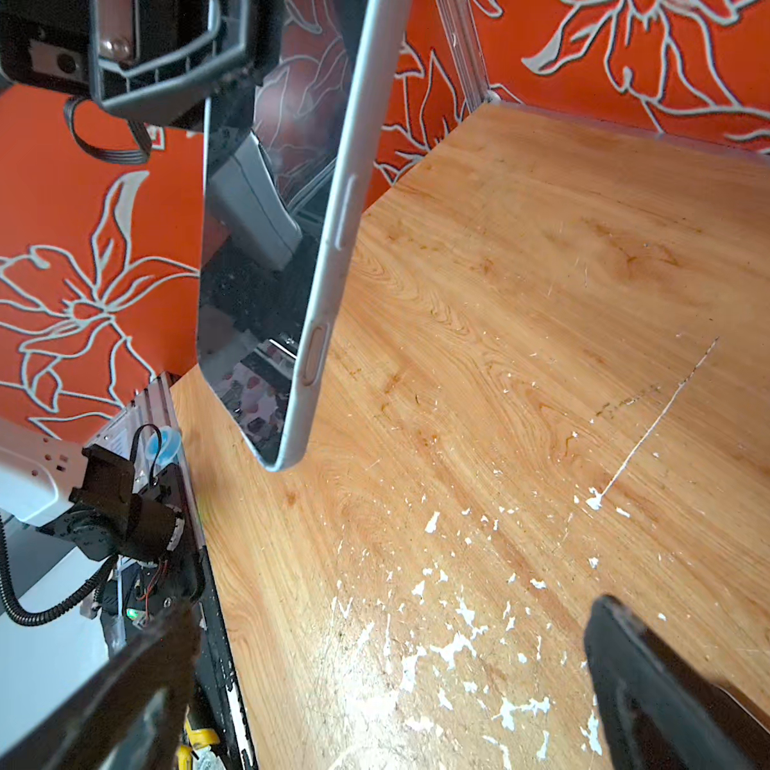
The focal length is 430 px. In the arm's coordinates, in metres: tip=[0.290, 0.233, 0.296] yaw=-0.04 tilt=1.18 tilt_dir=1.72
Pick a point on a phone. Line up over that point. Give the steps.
Phone: pixel (289, 178)
Going straight down, the gripper lands at: (564, 698)
Error right in the image ≈ -0.006 m
Error up in the image ≈ 0.095 m
Image right, in the arm's axes = (cos(yaw), sin(yaw)) = (cos(-0.04), sin(-0.04)) = (0.999, -0.040)
Image up, in the arm's axes = (-sin(yaw), cos(yaw)) = (0.040, 0.999)
Move = error right * image right + error up * image up = -0.006 * (0.999, -0.040) + 0.095 * (0.040, 0.999) = (-0.002, 0.095) m
Target = tip + move = (0.290, 0.233) + (-0.002, 0.095) = (0.288, 0.328) m
Length of the move = sqrt((-0.002)^2 + 0.095^2) = 0.095 m
Lined up before the move (within 0.02 m)? 0.095 >= 0.02, so no
